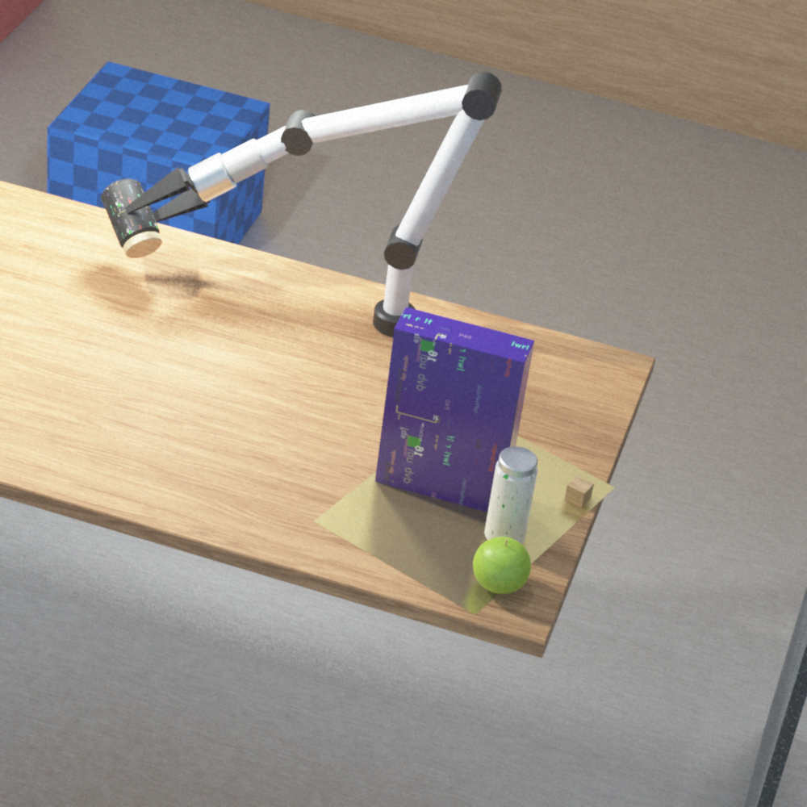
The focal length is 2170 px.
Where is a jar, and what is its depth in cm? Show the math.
Position in the image: (512, 494)
Edges: (505, 535), (520, 447)
Apparent size = √((520 - 505)² + (535 - 447)²) = 89 px
Physical size ≈ 13.4 cm
Distance = focal length · physical size / apparent size = 2170 · 13.4 / 89 = 326.7 cm
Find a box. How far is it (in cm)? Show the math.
Position in the image: (450, 407)
Edges: (385, 393), (518, 428)
Apparent size = √((518 - 385)² + (428 - 393)²) = 138 px
Physical size ≈ 19.9 cm
Distance = focal length · physical size / apparent size = 2170 · 19.9 / 138 = 312.9 cm
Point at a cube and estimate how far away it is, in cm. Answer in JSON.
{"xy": [579, 491], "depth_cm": 322.7}
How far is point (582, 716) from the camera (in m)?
3.944
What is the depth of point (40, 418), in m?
3.274
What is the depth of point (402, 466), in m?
3.206
